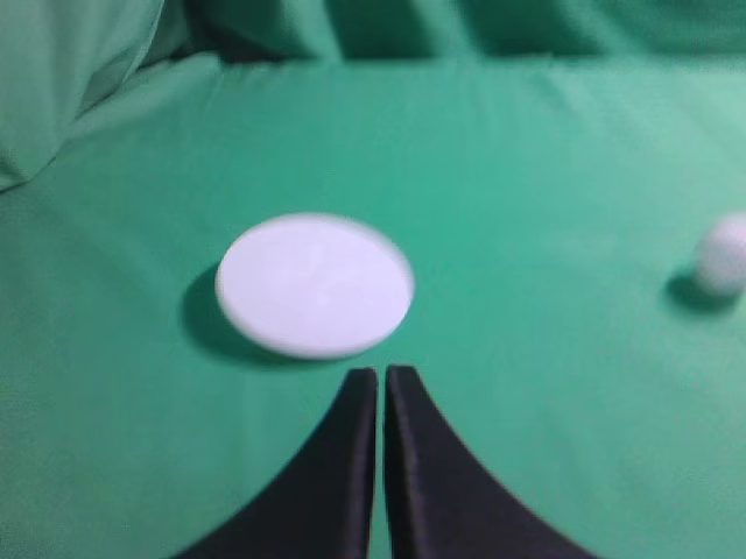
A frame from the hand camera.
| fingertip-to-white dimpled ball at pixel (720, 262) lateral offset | Right 0.20 m. |
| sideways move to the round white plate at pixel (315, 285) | Left 0.04 m. |
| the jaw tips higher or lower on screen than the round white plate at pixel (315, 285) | Lower. |
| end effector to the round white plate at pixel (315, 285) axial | 0.21 m. |
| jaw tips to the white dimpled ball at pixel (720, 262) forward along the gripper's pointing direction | 0.22 m. |
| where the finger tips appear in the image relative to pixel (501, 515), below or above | Above. |
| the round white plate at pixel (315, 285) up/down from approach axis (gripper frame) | Down 0.07 m. |
